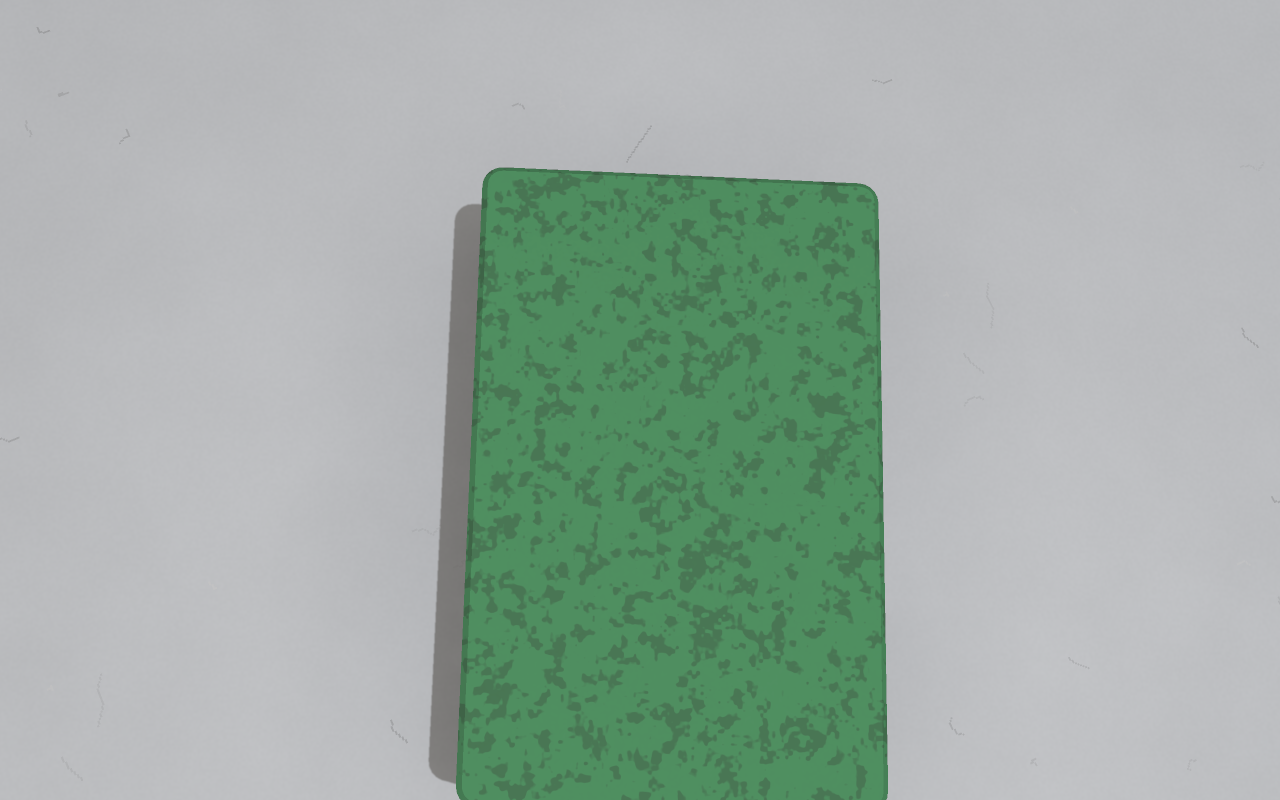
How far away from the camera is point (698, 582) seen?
222 millimetres

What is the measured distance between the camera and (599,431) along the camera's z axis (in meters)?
0.226

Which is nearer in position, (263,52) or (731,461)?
(731,461)

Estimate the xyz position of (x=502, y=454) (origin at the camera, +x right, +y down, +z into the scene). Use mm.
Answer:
(-23, 9, 224)

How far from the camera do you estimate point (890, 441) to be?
26.1 cm

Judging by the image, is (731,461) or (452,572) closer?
(731,461)

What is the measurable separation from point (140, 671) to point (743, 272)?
0.424 feet

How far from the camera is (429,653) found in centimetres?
24.6

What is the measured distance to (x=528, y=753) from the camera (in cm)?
21.5

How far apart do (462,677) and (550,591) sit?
0.77 inches

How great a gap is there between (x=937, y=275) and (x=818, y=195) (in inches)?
1.71

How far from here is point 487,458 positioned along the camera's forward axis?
0.223m

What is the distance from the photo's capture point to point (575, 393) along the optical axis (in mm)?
227

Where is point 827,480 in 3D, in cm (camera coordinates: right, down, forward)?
(3.2, 1.4, 22.7)

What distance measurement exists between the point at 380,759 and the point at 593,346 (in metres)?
0.084

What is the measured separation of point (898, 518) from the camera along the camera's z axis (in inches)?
10.15

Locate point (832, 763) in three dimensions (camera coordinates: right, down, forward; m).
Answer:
(0.031, 0.059, 0.218)

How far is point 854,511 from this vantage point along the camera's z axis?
0.743 ft
